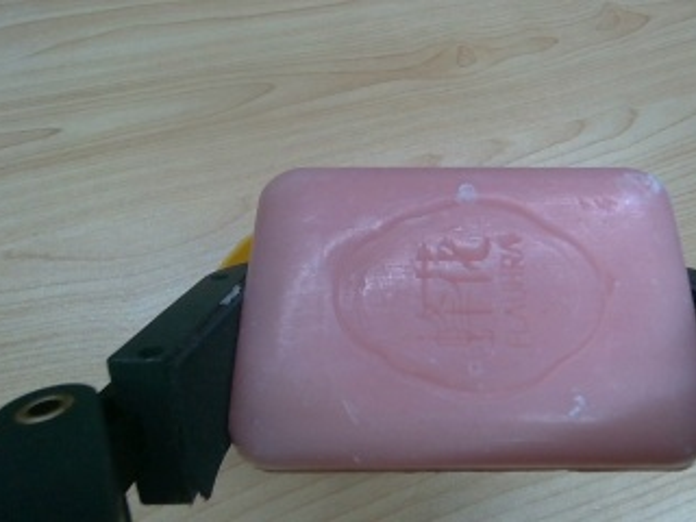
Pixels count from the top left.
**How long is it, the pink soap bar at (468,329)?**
~76 millimetres

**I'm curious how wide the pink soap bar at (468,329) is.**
~50 millimetres

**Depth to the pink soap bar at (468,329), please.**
~76 millimetres

